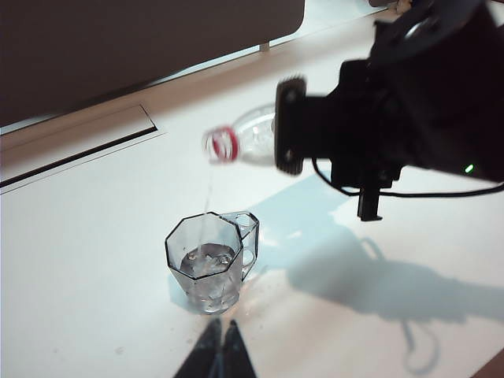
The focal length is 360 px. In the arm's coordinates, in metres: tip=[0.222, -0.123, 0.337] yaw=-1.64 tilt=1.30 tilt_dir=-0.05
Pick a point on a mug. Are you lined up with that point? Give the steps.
Mug: pixel (211, 264)
Going straight down, the gripper lands: below the image
Gap right in the image ≈ -0.067 m
Gap up in the image ≈ 0.207 m
Image right, in the arm's axes = (cos(yaw), sin(yaw)) = (cos(-1.64), sin(-1.64)) = (-0.069, -0.998)
Image up, in the arm's axes = (-sin(yaw), cos(yaw)) = (0.998, -0.069)
Move = gap right × image right + gap up × image up = -0.067 × (-0.069, -0.998) + 0.207 × (0.998, -0.069) = (0.211, 0.053) m
New position = tip + move = (0.222, -0.123) + (0.211, 0.053) = (0.433, -0.070) m
Length of the move = √(0.211² + 0.053²) = 0.218 m
Lined up (within 0.02 m)? 0.218 ≥ 0.02, so no
